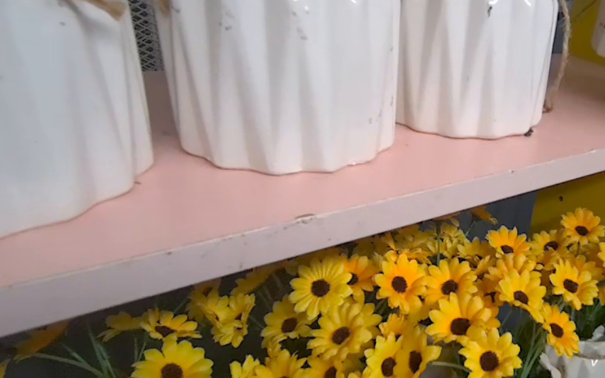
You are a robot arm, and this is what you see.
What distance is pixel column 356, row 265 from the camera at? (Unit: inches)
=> 12.7 inches
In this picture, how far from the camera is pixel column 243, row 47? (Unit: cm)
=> 16.8 centimetres
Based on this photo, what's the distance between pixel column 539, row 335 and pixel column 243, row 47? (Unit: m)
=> 0.278 metres
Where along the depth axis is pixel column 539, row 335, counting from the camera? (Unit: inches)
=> 12.3 inches
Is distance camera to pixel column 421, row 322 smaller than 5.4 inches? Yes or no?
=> no
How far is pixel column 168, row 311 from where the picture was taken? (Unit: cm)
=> 35.7 centimetres
